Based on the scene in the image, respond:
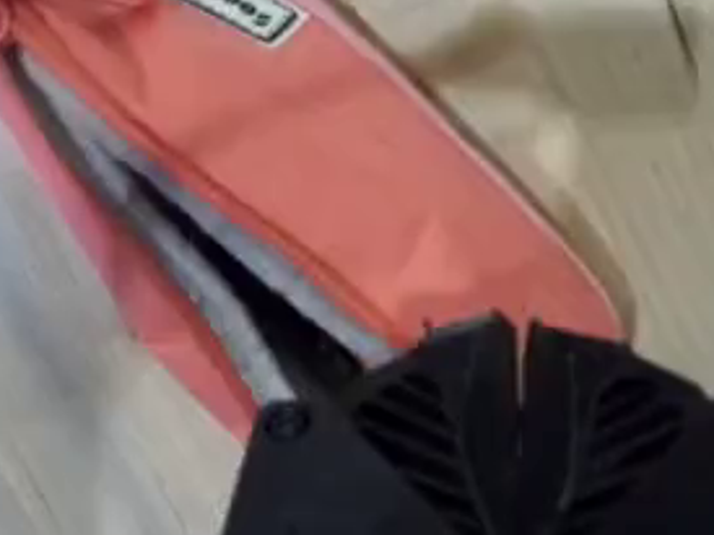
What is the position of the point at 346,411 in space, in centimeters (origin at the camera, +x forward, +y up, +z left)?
(16.8, -2.5, 0.1)

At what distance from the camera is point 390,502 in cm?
14.7

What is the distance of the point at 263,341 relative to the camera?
9.80 inches

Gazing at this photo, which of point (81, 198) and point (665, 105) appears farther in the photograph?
point (665, 105)

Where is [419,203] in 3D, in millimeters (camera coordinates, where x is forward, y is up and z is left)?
(248, 17, -17)

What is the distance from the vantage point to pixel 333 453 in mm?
157

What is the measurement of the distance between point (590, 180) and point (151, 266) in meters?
0.140

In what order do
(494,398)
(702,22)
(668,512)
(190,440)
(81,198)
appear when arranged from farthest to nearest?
(190,440), (702,22), (81,198), (494,398), (668,512)

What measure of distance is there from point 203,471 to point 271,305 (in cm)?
13.0

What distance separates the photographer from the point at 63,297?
34.9cm

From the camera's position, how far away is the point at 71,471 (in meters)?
0.366

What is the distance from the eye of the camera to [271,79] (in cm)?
24.9

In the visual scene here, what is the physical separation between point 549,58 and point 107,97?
137 millimetres

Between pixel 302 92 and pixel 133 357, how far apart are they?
140mm

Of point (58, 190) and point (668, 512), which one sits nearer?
point (668, 512)

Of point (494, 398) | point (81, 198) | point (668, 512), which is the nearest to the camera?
point (668, 512)

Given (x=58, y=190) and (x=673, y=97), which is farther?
(x=673, y=97)

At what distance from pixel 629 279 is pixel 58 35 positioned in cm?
18.4

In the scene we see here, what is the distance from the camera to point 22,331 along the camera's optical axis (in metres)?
0.355

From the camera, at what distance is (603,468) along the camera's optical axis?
0.508ft

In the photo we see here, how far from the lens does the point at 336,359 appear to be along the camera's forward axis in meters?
0.249

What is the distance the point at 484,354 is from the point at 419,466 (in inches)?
1.12

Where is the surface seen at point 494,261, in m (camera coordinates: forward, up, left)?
(0.248, 0.002, -0.036)
